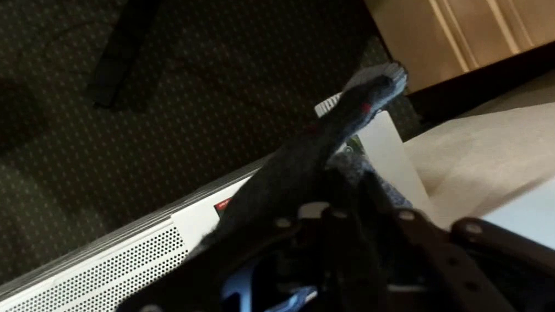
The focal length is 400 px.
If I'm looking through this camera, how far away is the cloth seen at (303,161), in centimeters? Approx. 16.3 centimeters
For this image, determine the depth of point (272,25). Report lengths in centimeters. Approx. 111.0 centimeters
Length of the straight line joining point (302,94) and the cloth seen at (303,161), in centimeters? Approx. 97.8 centimeters
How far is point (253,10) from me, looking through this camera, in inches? Approx. 43.5 inches
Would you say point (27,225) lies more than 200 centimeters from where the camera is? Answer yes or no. No
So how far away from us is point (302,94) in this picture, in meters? Approx. 1.124 meters
